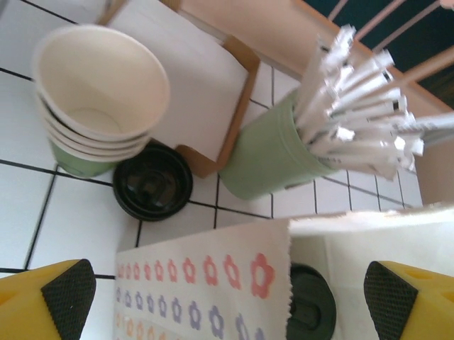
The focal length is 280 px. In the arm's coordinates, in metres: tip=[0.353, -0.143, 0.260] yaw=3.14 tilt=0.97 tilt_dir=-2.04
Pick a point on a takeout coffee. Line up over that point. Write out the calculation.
Takeout coffee: at (312, 304)
Going straight down, the gripper lands at: (96, 276)
Error right in the picture ≈ 0.171 m
Error up in the picture ≈ -0.024 m
Picture right, in the arm's axes = (cos(yaw), sin(yaw)) = (cos(3.14), sin(3.14)) = (-1.000, 0.002)
Picture up, in the arm's axes = (-sin(yaw), cos(yaw)) = (-0.002, -1.000)
Move = error right * picture right + error up * picture up = 0.171 * (-1.000, 0.002) + (-0.024) * (-0.002, -1.000) = (-0.171, 0.024) m
New position = tip + move = (0.353, -0.143) + (-0.171, 0.024) = (0.182, -0.119) m
Distance to move = sqrt((-0.171)^2 + 0.024^2) = 0.173 m
Lined up to begin with (within 0.02 m)? 0.173 >= 0.02, so no
